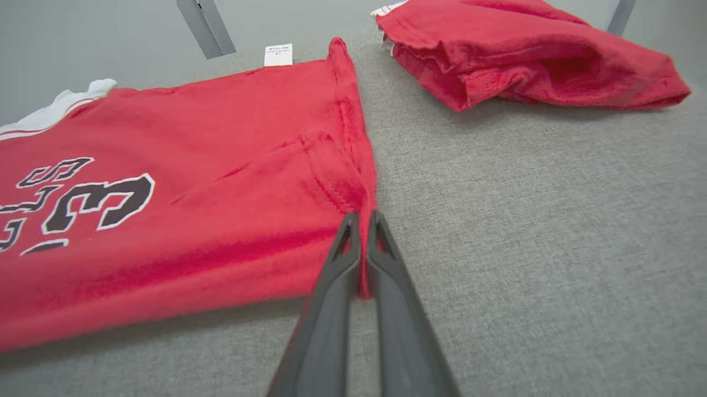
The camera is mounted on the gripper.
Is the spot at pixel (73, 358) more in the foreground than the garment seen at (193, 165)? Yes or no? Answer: yes
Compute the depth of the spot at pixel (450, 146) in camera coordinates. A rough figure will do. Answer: About 17 cm from the camera.
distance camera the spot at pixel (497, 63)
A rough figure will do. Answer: Depth: 15 cm.
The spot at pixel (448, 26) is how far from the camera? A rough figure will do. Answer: 18 cm from the camera.
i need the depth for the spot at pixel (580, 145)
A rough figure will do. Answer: It's roughly 16 cm from the lens.
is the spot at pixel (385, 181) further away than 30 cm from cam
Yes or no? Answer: no
